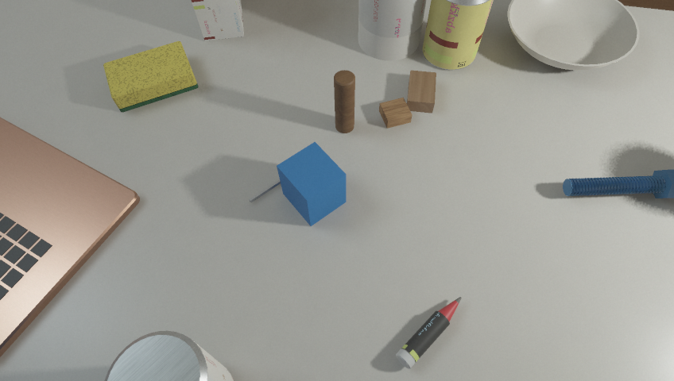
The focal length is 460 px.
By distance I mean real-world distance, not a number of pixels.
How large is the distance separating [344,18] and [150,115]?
31.3cm

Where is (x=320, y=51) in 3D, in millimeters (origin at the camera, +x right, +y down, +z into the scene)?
(-23, -197, 652)

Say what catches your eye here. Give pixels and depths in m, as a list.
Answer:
- bolt [623,185]: 0.502 m
- sponge [149,76]: 0.591 m
- bowl [574,31]: 0.658 m
- marker [426,335]: 0.428 m

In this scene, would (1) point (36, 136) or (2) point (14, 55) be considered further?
(2) point (14, 55)

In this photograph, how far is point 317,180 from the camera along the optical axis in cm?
47.1

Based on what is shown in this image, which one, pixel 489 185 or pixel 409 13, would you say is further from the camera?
pixel 409 13

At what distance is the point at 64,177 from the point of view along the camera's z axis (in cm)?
53.4

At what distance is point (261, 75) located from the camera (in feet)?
2.065

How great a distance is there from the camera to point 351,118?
0.555m

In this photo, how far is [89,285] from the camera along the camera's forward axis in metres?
0.478

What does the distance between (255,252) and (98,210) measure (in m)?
0.183

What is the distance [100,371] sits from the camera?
434 mm

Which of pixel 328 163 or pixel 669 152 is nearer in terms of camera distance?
pixel 328 163

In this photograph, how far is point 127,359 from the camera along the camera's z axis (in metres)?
0.333

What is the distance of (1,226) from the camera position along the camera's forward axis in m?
0.501

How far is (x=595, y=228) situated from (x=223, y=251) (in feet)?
1.329

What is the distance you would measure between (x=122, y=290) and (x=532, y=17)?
0.645 m

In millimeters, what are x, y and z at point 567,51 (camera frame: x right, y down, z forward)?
(319, -194, 638)
